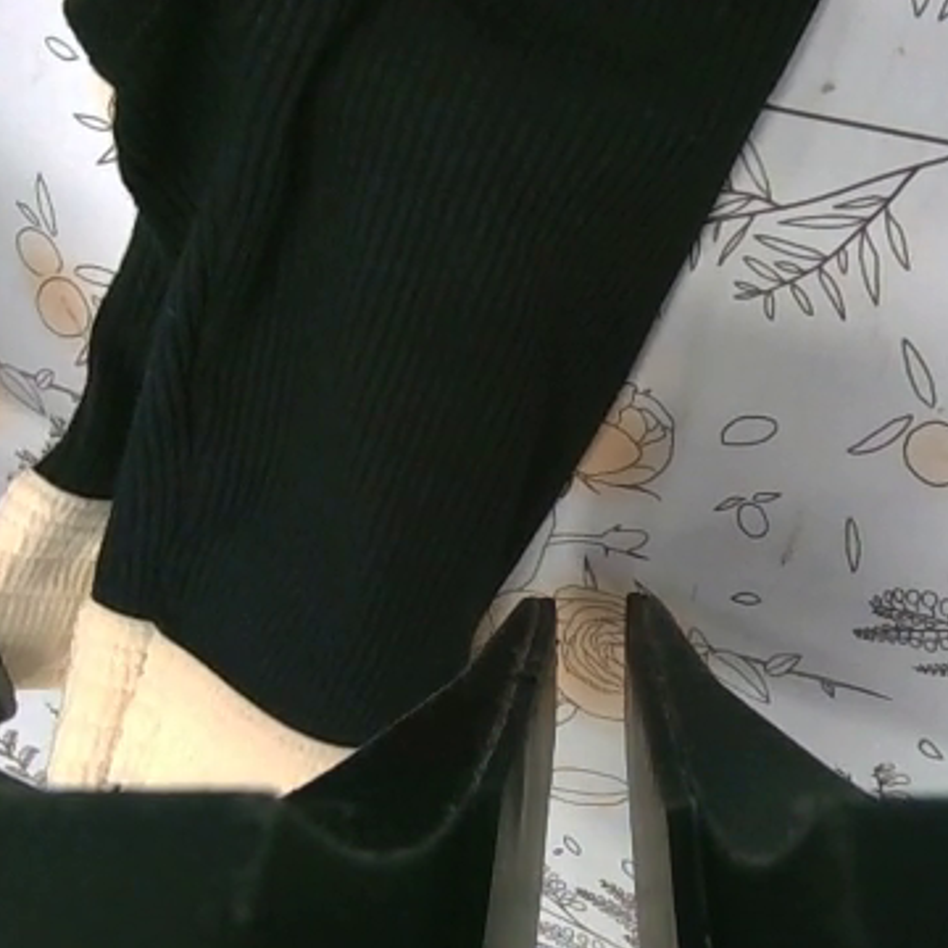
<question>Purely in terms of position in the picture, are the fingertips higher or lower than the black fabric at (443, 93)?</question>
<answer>lower</answer>
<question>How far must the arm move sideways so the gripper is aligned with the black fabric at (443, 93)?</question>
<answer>0.018 m left</answer>
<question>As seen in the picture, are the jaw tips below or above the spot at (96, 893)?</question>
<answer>above</answer>
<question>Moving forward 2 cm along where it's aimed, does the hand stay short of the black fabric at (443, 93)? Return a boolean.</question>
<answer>true</answer>
